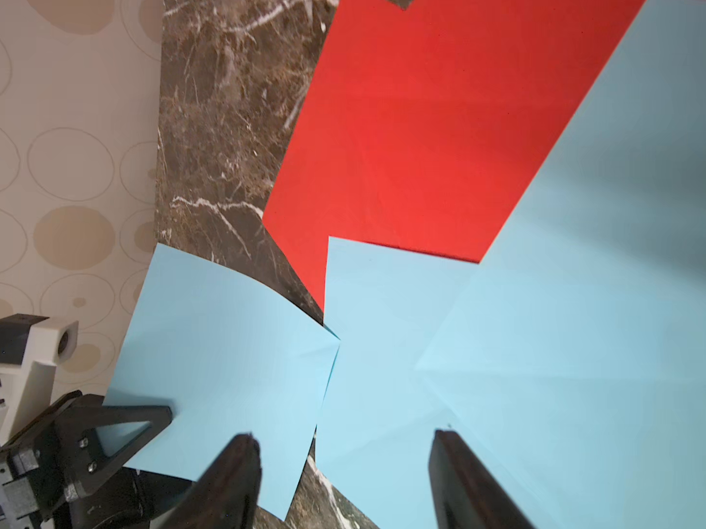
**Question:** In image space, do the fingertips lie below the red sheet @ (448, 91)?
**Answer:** Yes.

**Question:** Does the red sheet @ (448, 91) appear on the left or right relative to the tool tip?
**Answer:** With respect to the fingers, the red sheet is located on the right.

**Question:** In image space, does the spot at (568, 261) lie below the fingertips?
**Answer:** No.

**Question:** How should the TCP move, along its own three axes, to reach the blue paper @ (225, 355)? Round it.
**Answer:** The TCP reaches the blue paper @ (225, 355) after a tool-frame translation of 4 inches to the left, 4 inches down and 6 inches forward.

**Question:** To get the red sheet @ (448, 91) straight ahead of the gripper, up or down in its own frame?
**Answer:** For pointing at the red sheet @ (448, 91), the required vertical shift in the gripper's own frame is up.

